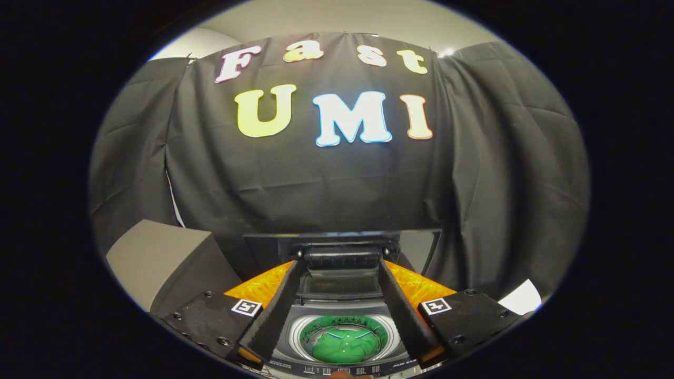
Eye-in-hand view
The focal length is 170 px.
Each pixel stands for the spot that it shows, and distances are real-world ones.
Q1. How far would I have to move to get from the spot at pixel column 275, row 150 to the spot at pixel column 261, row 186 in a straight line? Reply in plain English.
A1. It's about 21.2 cm.

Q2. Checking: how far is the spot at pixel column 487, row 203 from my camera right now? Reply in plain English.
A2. Depth: 61.2 cm.

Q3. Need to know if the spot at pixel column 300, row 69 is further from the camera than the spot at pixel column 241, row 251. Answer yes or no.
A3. no

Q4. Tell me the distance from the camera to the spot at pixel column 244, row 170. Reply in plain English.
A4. It's roughly 75.2 cm from the lens.

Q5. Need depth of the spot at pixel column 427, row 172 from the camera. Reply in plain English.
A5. 86.2 cm from the camera.

